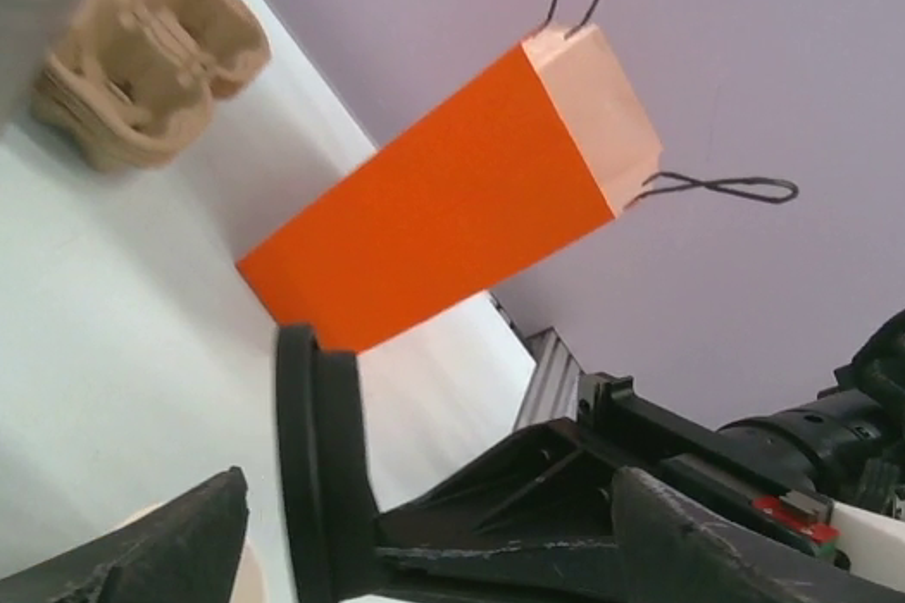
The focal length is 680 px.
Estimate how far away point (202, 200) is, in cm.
51.3
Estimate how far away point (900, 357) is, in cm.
25.3
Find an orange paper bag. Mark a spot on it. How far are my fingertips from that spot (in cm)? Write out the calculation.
Where the fingertips would meet: pixel (425, 483), depth ≈ 14.9 cm
Orange paper bag: pixel (536, 155), depth ≈ 38.7 cm
Ahead = object depth − fingertip depth = 38.7 − 14.9 = 23.8 cm
Right of the fingertips ≈ 6.1 cm
Down from the fingertips ≈ -16.0 cm
Distance = √(ahead² + right² + down²) = √(23.8² + 6.1² + (-16.0)²) = 29.3 cm
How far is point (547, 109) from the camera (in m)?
0.372
